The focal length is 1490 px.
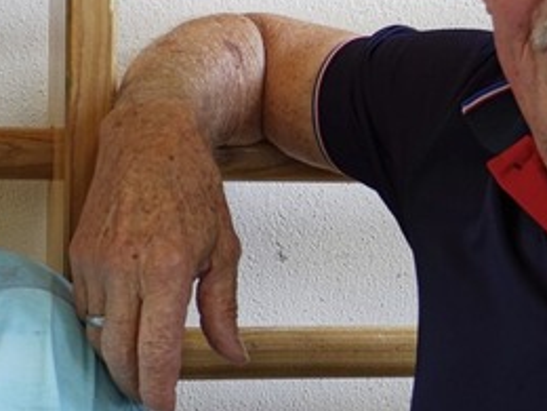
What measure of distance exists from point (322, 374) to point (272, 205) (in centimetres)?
19

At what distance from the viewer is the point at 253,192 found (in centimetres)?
150

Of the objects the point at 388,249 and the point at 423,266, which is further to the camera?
the point at 388,249

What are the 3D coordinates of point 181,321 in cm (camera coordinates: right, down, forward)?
(-7, 9, 112)

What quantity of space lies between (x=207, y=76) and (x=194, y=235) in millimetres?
166

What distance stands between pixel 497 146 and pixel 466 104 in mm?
58

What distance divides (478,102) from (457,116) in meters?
0.04

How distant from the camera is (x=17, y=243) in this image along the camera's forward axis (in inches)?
57.9

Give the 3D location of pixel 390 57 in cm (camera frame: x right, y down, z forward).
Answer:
(10, -13, 128)

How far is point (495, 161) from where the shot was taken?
3.74 feet

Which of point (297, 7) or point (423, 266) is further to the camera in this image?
point (297, 7)

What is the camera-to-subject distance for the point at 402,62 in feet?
4.19

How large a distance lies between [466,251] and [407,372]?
0.29 metres

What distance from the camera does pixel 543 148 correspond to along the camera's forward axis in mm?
1051

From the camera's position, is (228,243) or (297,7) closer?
(228,243)

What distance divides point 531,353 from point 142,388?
29 centimetres

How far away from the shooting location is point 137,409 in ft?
3.89

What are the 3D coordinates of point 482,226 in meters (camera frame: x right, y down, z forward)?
(0.16, 0.02, 1.14)

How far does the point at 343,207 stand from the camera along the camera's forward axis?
1.52m

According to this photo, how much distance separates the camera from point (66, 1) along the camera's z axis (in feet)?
4.07

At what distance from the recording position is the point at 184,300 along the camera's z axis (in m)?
1.13
